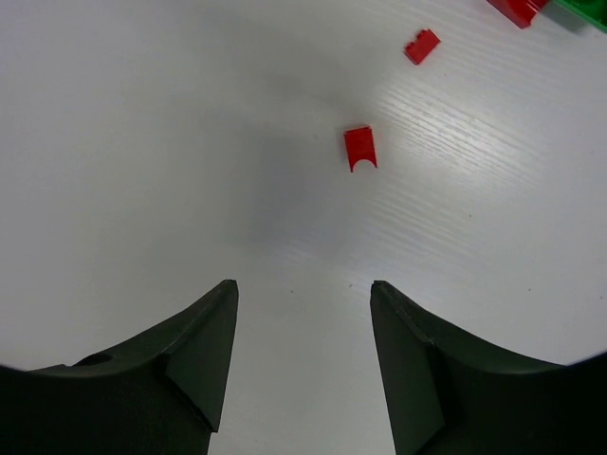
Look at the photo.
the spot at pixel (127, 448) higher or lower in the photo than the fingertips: Lower.
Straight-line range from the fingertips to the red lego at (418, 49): 14 cm.
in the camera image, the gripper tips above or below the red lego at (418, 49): Below.
